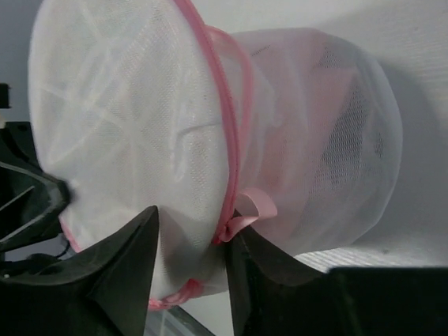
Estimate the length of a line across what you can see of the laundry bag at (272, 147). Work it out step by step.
Real span ≈ 23.0 cm
Edges: (36, 147), (400, 147)
Apparent span = 400 − 36 = 364 px
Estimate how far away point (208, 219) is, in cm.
11.5
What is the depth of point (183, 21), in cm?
10.5
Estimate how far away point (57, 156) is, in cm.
18.9
